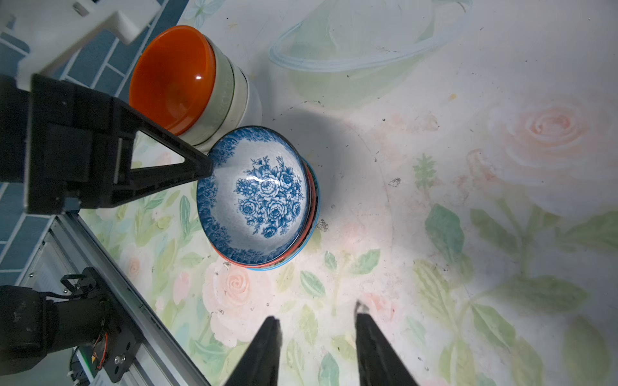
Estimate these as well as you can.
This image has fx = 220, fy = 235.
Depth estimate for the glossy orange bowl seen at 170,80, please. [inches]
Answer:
9.6 in
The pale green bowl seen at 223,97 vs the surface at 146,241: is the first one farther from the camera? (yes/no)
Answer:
No
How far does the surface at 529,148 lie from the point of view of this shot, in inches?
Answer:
7.9 in
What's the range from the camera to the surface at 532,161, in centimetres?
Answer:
19.8 cm
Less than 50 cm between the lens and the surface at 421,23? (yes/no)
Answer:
Yes
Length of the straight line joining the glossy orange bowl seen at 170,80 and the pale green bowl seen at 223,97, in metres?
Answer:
0.073 m
